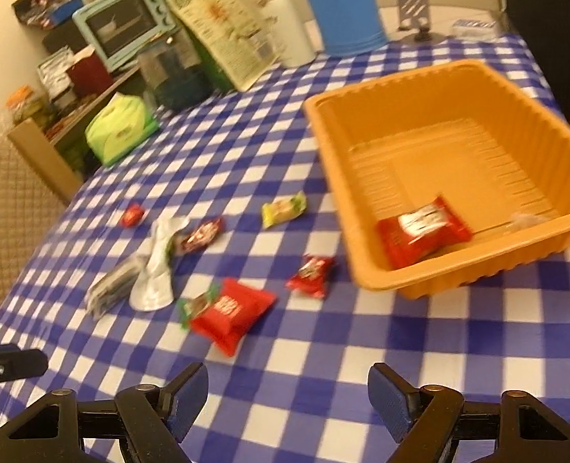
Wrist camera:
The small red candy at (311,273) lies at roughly 0.300 m from the camera.
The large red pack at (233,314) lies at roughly 0.288 m from the camera.
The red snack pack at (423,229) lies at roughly 0.270 m from the camera.
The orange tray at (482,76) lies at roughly 0.358 m from the camera.
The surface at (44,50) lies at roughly 1.217 m from the camera.
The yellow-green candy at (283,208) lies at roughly 0.378 m from the camera.
